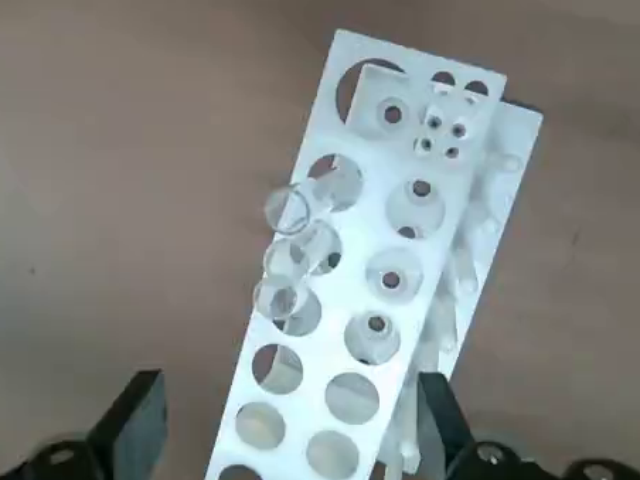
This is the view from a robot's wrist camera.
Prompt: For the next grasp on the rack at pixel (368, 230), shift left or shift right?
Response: Right.

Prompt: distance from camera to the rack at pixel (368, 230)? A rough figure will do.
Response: ~22 cm.

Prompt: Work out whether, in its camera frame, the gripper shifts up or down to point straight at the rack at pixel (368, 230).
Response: Up.

